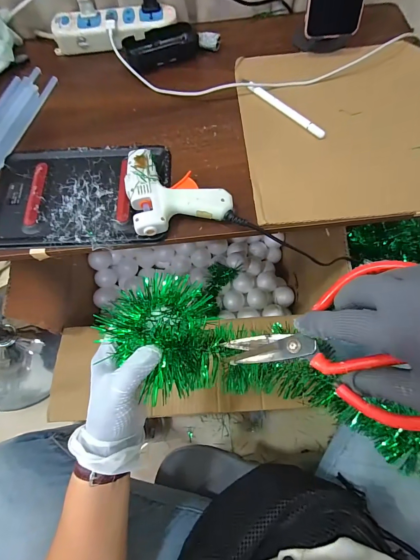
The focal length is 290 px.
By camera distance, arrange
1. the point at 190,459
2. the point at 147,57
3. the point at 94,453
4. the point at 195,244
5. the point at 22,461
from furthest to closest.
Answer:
1. the point at 195,244
2. the point at 190,459
3. the point at 147,57
4. the point at 22,461
5. the point at 94,453

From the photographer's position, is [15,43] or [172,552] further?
[15,43]

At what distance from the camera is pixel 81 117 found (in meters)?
0.417

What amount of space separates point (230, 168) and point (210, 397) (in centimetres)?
40.1

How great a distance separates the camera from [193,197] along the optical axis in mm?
329

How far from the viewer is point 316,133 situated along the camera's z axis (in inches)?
14.81

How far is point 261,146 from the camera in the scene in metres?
0.375

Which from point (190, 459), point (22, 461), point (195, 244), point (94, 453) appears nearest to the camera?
point (94, 453)

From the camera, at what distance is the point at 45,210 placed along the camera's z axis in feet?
1.159

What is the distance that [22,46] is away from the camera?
48.0 centimetres

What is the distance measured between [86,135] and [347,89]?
366 millimetres

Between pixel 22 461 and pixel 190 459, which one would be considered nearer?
pixel 22 461

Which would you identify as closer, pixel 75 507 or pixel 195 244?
pixel 75 507

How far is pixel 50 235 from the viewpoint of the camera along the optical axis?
34.2 cm

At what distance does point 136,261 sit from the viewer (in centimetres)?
84.3

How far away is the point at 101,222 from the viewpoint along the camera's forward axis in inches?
13.67

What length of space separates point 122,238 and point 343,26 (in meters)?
0.423

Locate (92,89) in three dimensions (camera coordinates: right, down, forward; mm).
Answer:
(-175, -284, 436)

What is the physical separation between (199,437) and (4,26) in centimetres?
90.2

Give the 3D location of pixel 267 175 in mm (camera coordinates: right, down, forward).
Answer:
(72, -130, 364)

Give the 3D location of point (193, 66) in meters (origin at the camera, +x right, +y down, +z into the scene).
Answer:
(-0.025, -0.328, 0.448)

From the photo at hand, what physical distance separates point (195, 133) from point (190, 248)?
0.442 metres

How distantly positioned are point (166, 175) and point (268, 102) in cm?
17.6
